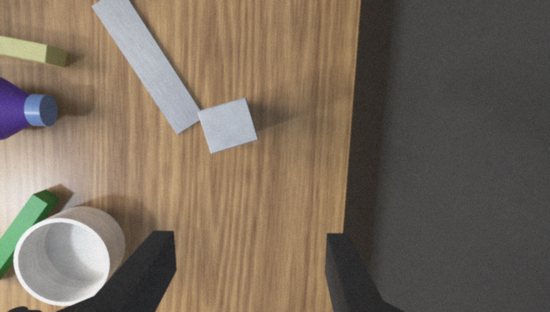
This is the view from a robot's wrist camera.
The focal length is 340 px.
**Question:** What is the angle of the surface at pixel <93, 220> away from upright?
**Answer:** 1 degree.

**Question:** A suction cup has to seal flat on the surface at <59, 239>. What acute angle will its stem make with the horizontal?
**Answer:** 90 degrees.

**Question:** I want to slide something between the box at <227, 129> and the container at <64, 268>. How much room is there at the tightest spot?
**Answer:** 14.5 centimeters.

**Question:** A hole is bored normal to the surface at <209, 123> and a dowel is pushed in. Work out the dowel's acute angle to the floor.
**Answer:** 90 degrees.

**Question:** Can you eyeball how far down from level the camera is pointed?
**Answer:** 82 degrees.

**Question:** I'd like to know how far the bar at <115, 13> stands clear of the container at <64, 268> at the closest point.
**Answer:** 11.7 centimeters.

